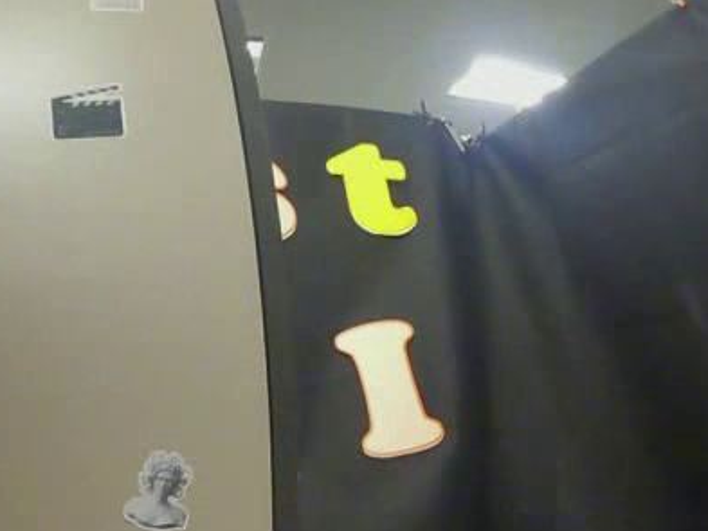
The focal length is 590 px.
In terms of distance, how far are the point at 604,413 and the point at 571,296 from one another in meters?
0.260

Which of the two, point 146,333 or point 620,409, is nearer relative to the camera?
point 146,333

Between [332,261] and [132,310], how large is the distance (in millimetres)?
889

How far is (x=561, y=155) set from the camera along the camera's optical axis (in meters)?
1.174

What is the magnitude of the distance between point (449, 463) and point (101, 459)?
34.02 inches

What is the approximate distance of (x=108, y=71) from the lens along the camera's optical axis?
33.9 centimetres

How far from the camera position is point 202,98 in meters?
0.361

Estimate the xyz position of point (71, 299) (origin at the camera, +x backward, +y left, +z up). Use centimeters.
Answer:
(-29.0, 15.4, -1.8)

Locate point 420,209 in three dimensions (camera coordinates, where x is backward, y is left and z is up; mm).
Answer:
(-1365, -163, 151)

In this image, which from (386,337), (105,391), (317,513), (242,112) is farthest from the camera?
(386,337)

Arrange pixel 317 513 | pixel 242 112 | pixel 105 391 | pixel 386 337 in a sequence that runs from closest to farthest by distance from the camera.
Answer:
pixel 105 391 → pixel 242 112 → pixel 317 513 → pixel 386 337

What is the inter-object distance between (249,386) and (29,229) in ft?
0.539

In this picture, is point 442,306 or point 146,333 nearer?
point 146,333

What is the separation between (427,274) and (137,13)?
3.167 feet

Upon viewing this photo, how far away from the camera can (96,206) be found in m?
0.310

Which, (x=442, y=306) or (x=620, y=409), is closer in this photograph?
(x=620, y=409)

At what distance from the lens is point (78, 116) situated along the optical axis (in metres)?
0.321

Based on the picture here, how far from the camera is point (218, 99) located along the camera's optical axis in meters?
0.366

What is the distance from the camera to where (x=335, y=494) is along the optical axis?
897 mm

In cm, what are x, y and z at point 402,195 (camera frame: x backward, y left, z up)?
(-137.8, -12.3, 18.9)

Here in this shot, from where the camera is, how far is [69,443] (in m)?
0.268

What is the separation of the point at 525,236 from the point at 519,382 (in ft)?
1.156

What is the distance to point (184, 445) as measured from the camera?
297 mm
